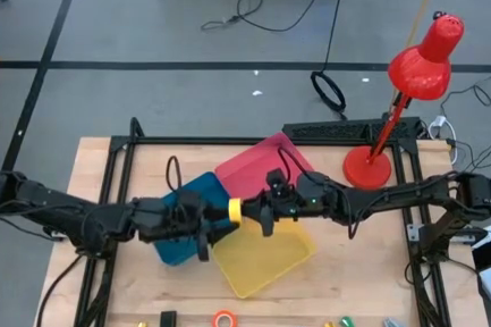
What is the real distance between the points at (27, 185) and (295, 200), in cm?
52.8
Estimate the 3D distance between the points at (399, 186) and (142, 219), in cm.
50.3
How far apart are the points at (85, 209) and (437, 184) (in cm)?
68.5
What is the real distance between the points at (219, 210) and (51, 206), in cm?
33.3
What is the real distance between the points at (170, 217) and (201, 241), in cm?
9.9
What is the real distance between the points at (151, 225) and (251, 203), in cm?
22.3
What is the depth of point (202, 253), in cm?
71.7
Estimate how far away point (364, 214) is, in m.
0.75
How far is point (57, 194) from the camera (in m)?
0.71
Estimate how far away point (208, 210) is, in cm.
80.7
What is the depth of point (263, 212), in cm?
72.5
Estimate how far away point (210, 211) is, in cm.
81.0
